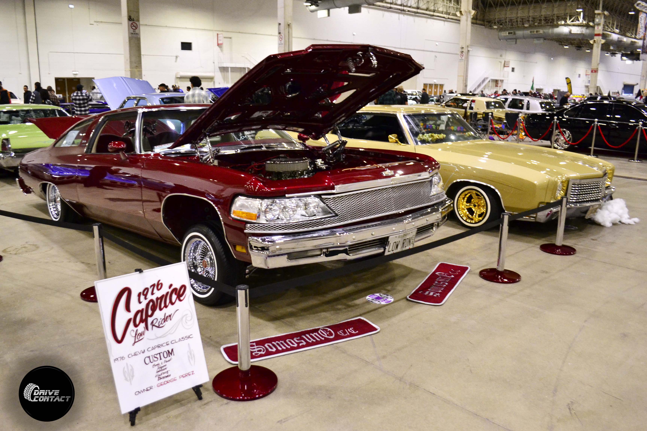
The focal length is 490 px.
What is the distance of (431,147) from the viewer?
6.39m

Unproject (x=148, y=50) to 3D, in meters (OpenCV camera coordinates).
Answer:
(-8.22, -7.76, 23.22)

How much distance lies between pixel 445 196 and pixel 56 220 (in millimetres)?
4763

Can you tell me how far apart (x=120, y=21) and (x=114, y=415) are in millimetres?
23490

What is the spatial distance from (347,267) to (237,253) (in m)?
0.82

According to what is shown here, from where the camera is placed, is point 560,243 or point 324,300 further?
point 560,243

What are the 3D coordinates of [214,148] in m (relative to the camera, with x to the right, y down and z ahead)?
(-0.96, -0.59, 4.33)

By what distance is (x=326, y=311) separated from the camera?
3842 millimetres

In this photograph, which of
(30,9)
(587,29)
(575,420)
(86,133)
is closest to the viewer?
(575,420)

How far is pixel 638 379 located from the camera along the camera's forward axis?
2947 millimetres

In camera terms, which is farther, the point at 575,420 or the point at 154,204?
the point at 154,204

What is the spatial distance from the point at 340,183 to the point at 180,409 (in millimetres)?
1728

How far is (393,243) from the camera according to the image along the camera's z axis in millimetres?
3637

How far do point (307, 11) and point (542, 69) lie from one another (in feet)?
90.6

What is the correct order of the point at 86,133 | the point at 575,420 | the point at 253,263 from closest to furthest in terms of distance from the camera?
the point at 575,420, the point at 253,263, the point at 86,133

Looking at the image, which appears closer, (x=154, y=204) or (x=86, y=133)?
(x=154, y=204)

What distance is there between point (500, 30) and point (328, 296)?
135 ft

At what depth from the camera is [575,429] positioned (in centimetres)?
247

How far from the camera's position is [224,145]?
455cm

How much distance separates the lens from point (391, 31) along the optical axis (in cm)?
3175

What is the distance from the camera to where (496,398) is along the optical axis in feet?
8.93

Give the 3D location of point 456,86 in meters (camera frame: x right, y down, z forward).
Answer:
(10.03, -9.76, 37.22)

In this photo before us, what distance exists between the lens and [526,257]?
5230 mm
